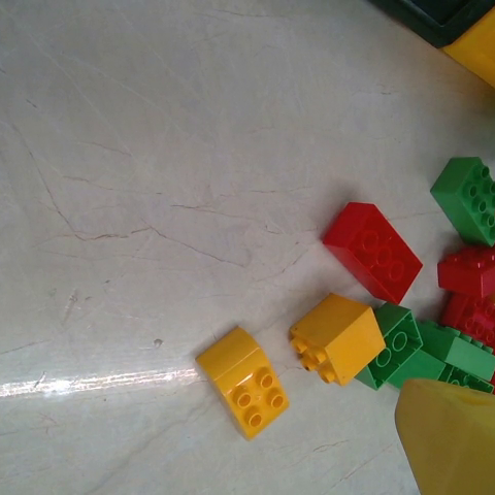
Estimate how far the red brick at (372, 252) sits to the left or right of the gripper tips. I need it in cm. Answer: Close to 10.7 cm to the right.
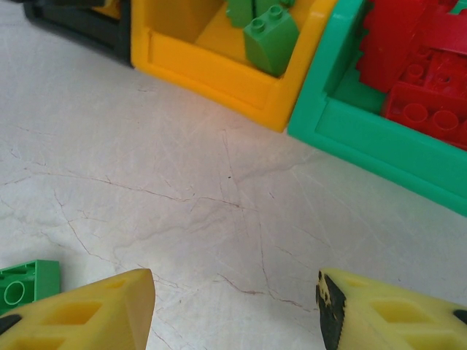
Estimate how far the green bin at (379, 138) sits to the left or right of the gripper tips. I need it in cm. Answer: Close to 7.3 cm to the right.
